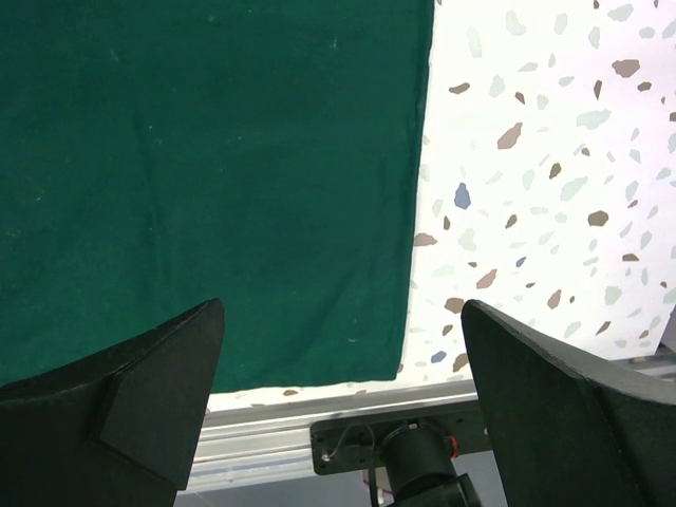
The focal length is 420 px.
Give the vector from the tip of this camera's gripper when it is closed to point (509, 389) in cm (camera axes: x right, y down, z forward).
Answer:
(4.4, 1.6, -4.2)

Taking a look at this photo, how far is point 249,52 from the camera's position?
248 mm

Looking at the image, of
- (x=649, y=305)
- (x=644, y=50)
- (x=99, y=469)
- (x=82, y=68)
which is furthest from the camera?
(x=649, y=305)

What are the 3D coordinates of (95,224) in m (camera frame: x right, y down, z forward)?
(-0.171, -0.024, 0.281)

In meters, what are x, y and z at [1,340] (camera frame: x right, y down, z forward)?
(-0.261, 0.061, 0.311)

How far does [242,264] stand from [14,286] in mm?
161

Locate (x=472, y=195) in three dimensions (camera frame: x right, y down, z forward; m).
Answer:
(0.097, -0.049, 0.318)

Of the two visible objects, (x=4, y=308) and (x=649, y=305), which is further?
(x=649, y=305)

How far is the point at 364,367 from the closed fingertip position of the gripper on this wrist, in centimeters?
24.2

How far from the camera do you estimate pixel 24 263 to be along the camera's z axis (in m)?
0.286

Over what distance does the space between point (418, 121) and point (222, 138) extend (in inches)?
5.17

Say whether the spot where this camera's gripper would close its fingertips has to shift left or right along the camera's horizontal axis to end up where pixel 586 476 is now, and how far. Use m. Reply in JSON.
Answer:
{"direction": "right", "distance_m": 0.045}

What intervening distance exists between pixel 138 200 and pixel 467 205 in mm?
237

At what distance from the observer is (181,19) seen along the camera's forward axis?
235 millimetres

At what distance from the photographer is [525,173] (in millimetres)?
316

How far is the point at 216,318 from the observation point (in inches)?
5.56

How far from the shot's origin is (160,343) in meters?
0.101

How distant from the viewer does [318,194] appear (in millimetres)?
296

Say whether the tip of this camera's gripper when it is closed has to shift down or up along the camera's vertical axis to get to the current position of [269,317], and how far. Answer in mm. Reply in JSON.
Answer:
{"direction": "down", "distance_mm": 28}

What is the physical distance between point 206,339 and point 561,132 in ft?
0.958

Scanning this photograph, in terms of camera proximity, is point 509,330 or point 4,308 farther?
point 4,308

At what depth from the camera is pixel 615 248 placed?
36.0cm

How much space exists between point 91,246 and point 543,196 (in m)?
0.339

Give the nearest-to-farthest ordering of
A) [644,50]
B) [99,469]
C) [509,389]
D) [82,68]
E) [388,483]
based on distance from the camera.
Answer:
1. [99,469]
2. [509,389]
3. [82,68]
4. [644,50]
5. [388,483]

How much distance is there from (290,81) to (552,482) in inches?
9.72

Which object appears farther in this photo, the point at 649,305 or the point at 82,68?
the point at 649,305

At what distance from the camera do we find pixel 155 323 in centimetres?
32.4
